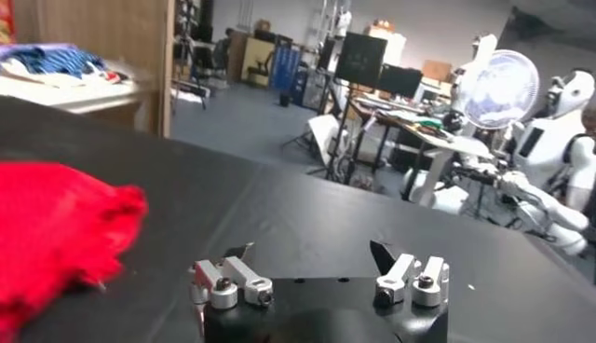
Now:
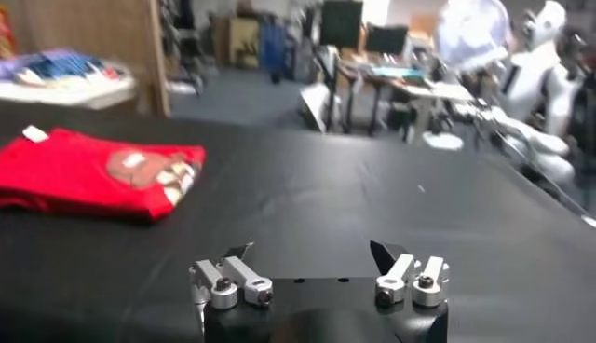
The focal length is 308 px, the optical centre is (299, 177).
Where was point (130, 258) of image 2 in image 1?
[63, 323]
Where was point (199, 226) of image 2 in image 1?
[168, 268]
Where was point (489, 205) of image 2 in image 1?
[501, 251]
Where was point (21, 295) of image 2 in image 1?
out of view
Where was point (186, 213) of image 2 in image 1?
[152, 244]
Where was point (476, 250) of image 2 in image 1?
[500, 319]
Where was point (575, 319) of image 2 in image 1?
out of view
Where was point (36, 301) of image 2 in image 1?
out of view
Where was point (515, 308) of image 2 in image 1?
out of view
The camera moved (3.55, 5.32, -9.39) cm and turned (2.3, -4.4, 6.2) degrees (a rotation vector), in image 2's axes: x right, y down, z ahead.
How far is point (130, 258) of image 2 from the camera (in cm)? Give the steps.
Same point in image 1: (63, 323)
Lens distortion: small
Corrected for the turn = (63, 323) rotated by (-2.3, 4.4, -6.2) degrees = (111, 353)
Parallax in y = 353 - 258 = 95 px
Pixels from centre = 353 - 177 = 176 px
Depth = (focal length × move down - pixels from centre × move ahead) / parallax = (308 × 5.32 - 176 × (-9.39)) / 95 = (1638.56 - (-1652.64)) / 95 = 3291.2 / 95 = 34.6 cm
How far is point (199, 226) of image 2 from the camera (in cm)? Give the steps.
Same point in image 1: (168, 268)
Lens distortion: small
Corrected for the turn = (168, 268) rotated by (-2.3, 4.4, -6.2) degrees = (204, 291)
Parallax in y = 291 - 226 = 65 px
Pixels from centre = 291 - 177 = 114 px
Depth = (focal length × move down - pixels from centre × move ahead) / parallax = (308 × 5.32 - 114 × (-9.39)) / 65 = (1638.56 - (-1070.46)) / 65 = 2709.02 / 65 = 41.7 cm
